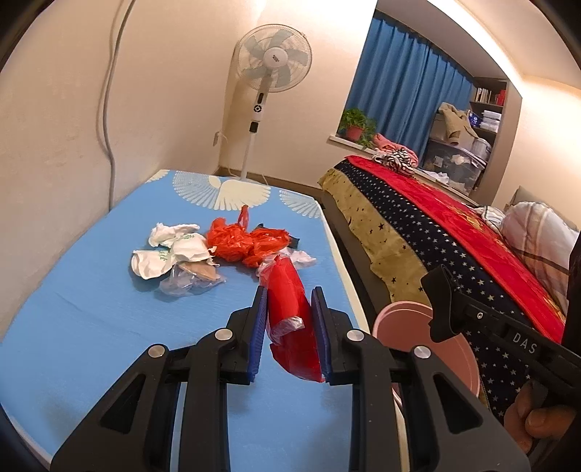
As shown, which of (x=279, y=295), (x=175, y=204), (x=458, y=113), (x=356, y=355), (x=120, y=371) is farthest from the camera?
(x=458, y=113)

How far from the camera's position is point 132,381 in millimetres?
47

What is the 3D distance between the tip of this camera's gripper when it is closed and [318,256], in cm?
28.4

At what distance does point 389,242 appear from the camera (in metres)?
0.618

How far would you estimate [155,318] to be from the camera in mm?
212

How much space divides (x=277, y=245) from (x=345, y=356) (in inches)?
10.42

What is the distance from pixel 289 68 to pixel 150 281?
128.7 centimetres

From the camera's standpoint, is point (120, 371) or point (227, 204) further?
point (227, 204)

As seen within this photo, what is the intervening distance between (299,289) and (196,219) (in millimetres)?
360

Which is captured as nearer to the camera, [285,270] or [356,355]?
[356,355]

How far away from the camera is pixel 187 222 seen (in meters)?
0.399

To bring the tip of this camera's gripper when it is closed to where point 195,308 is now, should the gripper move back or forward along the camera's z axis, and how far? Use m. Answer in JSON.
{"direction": "forward", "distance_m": 0.115}

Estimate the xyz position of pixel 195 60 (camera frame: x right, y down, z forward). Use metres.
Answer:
(-0.308, -0.576, 0.507)

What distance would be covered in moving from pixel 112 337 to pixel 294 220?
42.6cm

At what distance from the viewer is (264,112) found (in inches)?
53.98

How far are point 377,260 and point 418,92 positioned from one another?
7.939ft

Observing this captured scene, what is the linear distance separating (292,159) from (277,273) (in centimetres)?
158.7

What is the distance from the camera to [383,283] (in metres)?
0.623

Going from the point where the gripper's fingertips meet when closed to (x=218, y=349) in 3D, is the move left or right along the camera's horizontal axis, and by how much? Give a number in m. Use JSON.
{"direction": "left", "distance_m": 0.025}

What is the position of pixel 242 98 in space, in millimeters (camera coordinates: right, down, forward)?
(-339, -967, 1319)

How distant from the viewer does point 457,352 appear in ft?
1.019

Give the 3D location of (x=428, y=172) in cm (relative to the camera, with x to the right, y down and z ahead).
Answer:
(140.1, -65.9, 190.4)

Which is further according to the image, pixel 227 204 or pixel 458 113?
pixel 458 113

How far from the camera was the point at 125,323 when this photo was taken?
0.189m

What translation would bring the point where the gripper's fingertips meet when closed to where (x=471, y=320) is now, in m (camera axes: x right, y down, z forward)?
(0.151, 0.034, 0.001)

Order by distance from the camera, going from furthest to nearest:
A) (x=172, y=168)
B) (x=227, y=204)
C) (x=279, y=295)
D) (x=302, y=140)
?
(x=302, y=140)
(x=172, y=168)
(x=227, y=204)
(x=279, y=295)

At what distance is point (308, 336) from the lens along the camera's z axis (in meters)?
0.104
